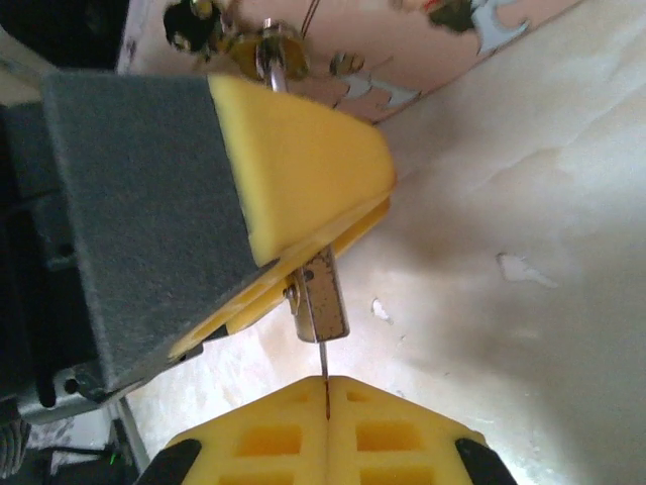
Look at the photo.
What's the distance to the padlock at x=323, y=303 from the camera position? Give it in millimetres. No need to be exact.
89 millimeters
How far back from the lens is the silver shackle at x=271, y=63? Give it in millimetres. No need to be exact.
99 millimeters
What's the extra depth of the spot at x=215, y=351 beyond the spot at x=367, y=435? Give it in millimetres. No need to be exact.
193 millimeters
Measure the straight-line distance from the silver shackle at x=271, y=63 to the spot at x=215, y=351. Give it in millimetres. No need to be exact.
210 millimeters
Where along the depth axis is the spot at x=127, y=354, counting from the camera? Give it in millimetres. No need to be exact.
68 millimeters
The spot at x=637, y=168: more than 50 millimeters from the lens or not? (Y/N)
Y
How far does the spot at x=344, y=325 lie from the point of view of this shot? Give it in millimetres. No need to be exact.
89 millimeters
